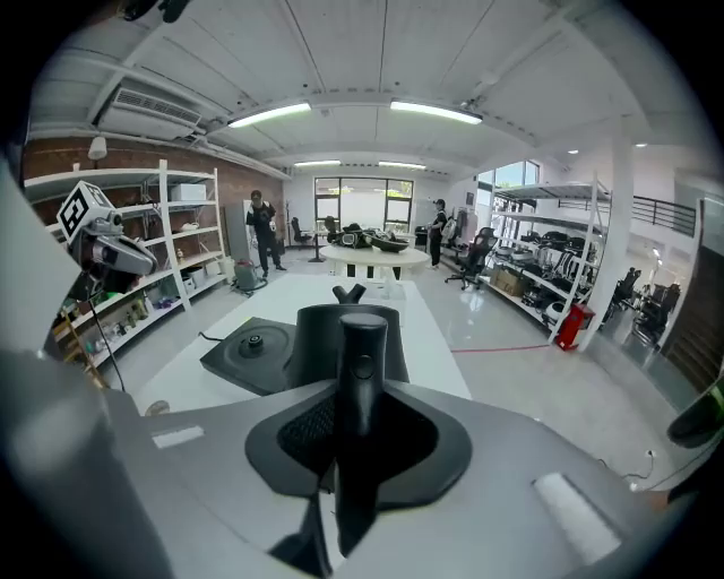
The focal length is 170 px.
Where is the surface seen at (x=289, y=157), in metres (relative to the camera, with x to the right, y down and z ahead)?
(-1.934, -3.588, 3.604)

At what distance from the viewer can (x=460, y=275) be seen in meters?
3.061

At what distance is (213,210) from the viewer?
8.203ft

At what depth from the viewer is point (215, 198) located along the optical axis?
80.10 inches

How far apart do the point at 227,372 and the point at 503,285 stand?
3244 millimetres

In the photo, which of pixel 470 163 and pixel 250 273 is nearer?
pixel 250 273

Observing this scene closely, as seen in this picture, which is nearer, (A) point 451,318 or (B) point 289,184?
(A) point 451,318

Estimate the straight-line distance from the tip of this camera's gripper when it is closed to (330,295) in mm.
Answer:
489

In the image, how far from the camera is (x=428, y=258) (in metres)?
1.351

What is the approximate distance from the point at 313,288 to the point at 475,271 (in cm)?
295.6

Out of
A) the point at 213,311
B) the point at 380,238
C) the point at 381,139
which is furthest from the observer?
the point at 381,139

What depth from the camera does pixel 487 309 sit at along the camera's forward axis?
210.4cm

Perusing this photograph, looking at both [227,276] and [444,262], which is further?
[444,262]

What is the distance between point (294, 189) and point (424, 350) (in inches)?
247.92

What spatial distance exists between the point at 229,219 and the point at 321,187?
3.176m

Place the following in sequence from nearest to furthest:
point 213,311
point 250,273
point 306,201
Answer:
point 213,311 → point 250,273 → point 306,201

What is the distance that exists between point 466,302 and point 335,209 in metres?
4.853

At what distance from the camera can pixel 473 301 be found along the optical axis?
233.5cm

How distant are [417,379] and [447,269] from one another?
13.744 feet

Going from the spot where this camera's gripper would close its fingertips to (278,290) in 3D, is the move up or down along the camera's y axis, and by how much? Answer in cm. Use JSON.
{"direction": "up", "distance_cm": 6.7}

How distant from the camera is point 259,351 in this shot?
0.286 meters

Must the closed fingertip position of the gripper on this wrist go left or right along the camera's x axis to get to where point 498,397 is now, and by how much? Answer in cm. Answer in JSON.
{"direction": "right", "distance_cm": 97.7}

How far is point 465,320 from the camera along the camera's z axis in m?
1.859

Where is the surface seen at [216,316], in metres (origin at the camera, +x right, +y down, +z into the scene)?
(-1.834, 0.279, 1.763)

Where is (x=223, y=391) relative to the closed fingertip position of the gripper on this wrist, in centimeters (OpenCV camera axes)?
(-22.7, 11.2, 11.1)

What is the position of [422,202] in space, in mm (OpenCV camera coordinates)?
(1988, -3019, 5123)

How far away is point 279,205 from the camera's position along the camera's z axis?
510.4 cm
